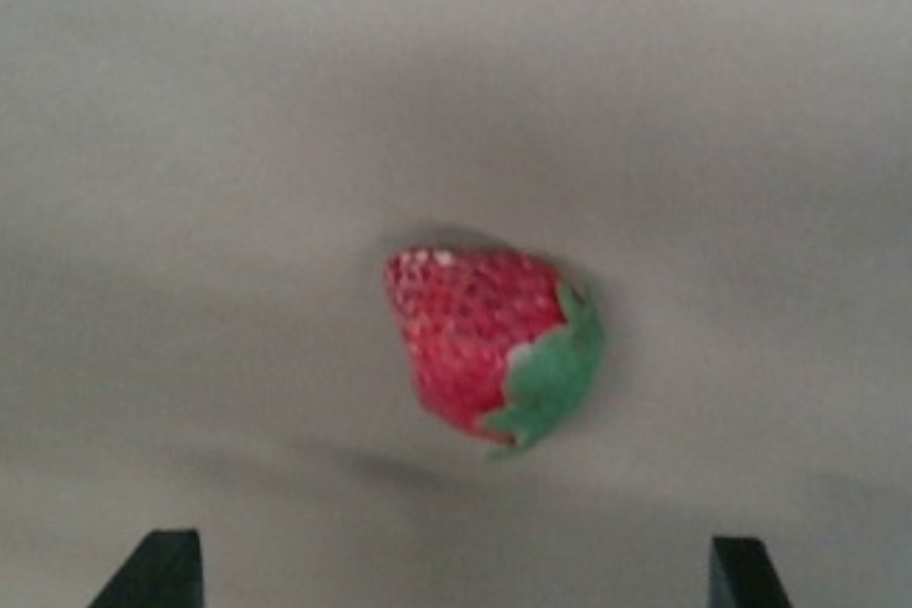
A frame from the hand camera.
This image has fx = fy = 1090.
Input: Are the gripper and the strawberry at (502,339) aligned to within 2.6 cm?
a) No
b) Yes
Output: a) No
